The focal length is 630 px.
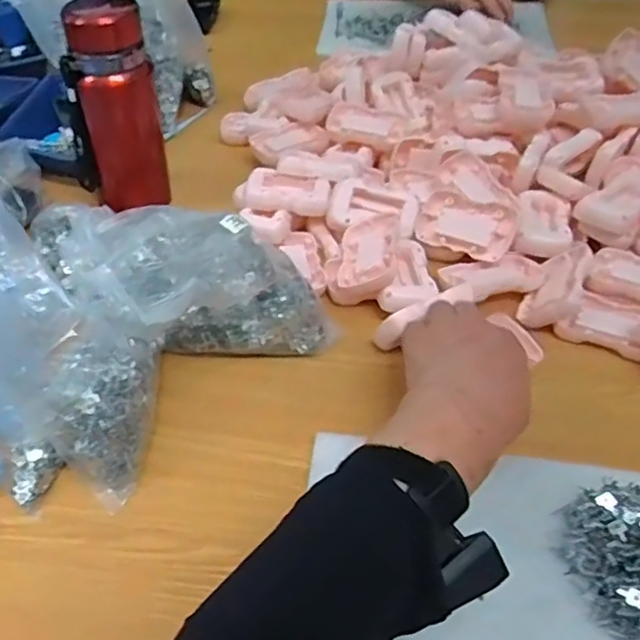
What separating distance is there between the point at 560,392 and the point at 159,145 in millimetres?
465

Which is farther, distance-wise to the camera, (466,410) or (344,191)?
(344,191)

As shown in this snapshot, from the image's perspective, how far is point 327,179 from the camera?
2.231 feet

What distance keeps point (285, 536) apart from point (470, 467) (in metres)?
0.116

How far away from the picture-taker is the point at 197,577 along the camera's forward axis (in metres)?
0.408

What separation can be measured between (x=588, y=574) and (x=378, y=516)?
193 mm

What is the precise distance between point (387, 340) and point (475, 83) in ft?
1.206

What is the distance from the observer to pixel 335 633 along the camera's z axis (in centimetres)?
29.1

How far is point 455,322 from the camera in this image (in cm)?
48.7

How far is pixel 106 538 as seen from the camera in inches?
16.56

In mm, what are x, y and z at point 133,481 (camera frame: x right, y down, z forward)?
(-142, 123, 455)

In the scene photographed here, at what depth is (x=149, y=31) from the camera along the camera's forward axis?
835mm

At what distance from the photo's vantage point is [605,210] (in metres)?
0.666

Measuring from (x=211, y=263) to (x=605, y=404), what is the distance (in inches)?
13.92

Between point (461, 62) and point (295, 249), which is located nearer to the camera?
point (295, 249)

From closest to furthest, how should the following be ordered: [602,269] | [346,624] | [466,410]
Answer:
[346,624] < [466,410] < [602,269]

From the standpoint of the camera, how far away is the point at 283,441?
0.515 metres

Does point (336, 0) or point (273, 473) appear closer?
point (273, 473)

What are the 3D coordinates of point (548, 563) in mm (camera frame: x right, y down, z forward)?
(153, 168, 439)

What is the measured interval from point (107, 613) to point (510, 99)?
2.152ft

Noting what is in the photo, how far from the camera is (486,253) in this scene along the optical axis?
650mm

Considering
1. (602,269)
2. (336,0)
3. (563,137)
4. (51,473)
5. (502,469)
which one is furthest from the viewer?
(336,0)

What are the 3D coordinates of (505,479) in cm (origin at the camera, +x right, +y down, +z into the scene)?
(13.8, 12.3, 49.2)
